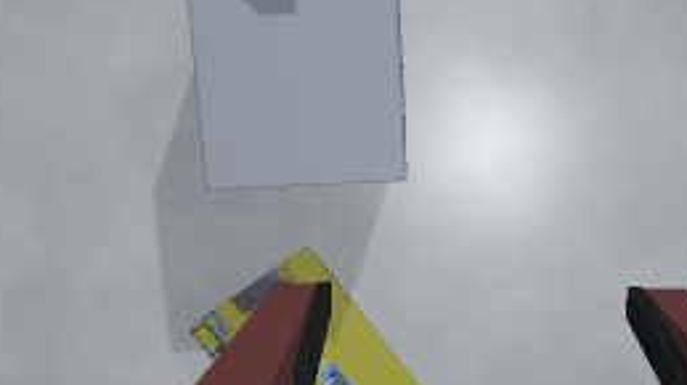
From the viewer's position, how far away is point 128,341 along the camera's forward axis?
33.8 centimetres

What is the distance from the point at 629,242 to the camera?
315mm

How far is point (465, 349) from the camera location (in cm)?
33.1

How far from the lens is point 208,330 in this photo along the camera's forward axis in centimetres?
33.4

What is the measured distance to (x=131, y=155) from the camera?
0.32 meters

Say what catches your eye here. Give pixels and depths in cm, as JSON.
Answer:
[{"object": "block", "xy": [298, 78], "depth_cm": 24.7}]

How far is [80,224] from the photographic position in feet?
1.07
